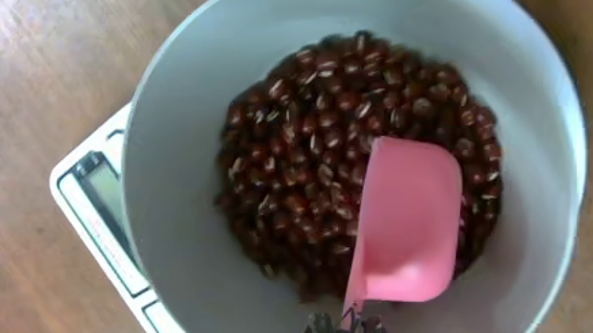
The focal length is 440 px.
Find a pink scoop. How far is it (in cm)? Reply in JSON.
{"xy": [411, 188], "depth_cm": 12.1}
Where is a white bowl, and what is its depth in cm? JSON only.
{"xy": [421, 4], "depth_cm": 11.2}
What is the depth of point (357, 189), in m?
0.143
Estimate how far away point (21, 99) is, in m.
0.223
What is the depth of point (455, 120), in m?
0.141
